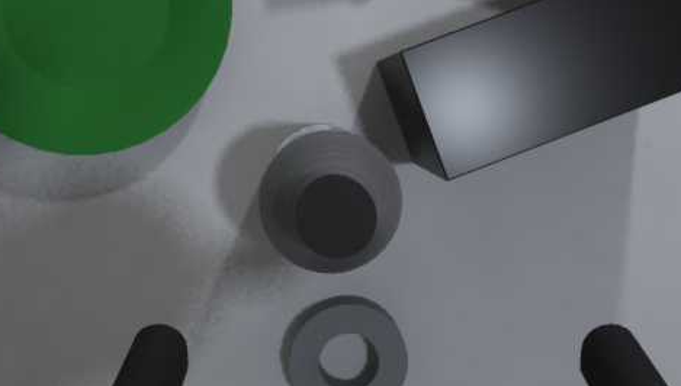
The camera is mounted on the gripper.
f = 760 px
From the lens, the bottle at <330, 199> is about 0.279 m away.
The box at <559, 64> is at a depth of 0.321 m.
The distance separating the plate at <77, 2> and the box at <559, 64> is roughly 0.247 m.
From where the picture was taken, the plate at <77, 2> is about 0.391 m away.
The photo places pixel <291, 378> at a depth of 0.428 m.
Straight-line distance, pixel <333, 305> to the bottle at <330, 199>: 0.140 m.
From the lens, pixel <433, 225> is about 0.422 m away.
